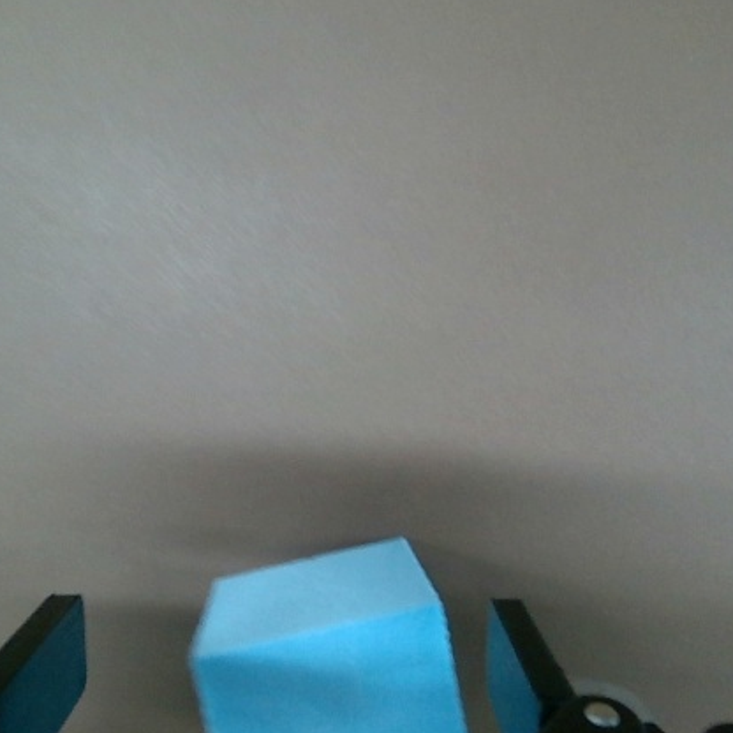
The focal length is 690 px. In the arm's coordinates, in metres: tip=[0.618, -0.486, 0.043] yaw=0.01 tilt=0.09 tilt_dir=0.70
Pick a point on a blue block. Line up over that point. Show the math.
Blue block: at (326, 672)
Spot straight below the gripper: (288, 611)
Gap right in the image: about 0.009 m
Gap up in the image: about -0.006 m
Image right, in the arm's axes = (cos(yaw), sin(yaw)) = (cos(0.01), sin(0.01)) = (1.000, 0.010)
Image up, in the arm's axes = (-sin(yaw), cos(yaw)) = (-0.010, 1.000)
Move = gap right * image right + gap up * image up = 0.009 * (1.000, 0.010) + (-0.006) * (-0.010, 1.000) = (0.009, -0.006) m
Target = tip + move = (0.618, -0.486) + (0.009, -0.006) = (0.627, -0.492) m
Length of the move = sqrt(0.009^2 + (-0.006)^2) = 0.011 m
Lined up before moving (within 0.02 m)? 0.011 < 0.02, so yes
